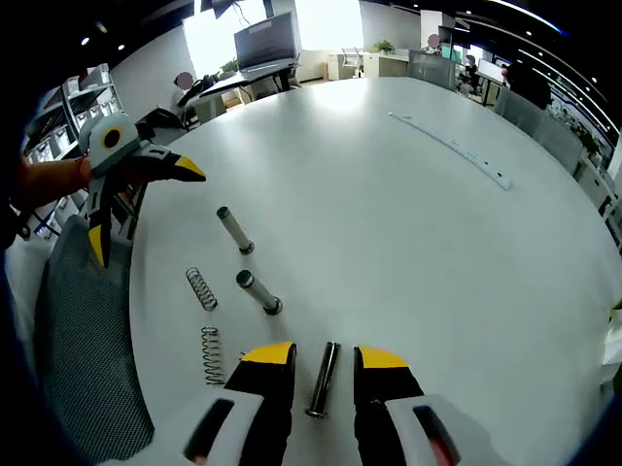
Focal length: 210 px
Q1. Range to pixel (147, 296) (m)? Reply in plain English.
A1. It's about 0.187 m away.

Q2. i need the depth for pixel (202, 215)
Use m. Reply in plain English.
A2. Somewhere near 0.249 m.

Q3. I'm trying to tell which is farther from the camera, pixel (162, 336) or pixel (183, 168). Reply in plain English.
A3. Pixel (183, 168) is further.

Q4. What is the distance between the camera and pixel (472, 110) (m)? Reply in plain English.
A4. It's 0.433 m away.

Q5. Pixel (454, 204) — depth (m)? Reply in plain English.
A5. Depth: 0.212 m.

Q6. Can you tell how far pixel (220, 266) is from the camera (m)? Reply in plain English.
A6. That's 0.199 m.

